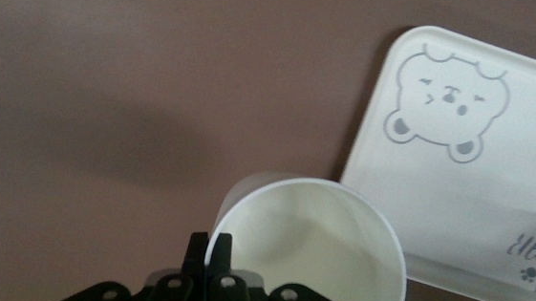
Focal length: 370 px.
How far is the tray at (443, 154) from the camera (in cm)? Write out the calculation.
True span ≈ 22.1 cm
Edge pixels: (427, 282), (499, 48)
Span in pixels = sqrt((499 - 427)^2 + (282 - 48)^2) = 245 px
Distance = focal length * true span / span in pixels = 370 * 22.1 / 245 = 33.4 cm
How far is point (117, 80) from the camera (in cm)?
33.0
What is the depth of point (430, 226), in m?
0.34
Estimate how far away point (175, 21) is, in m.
0.32
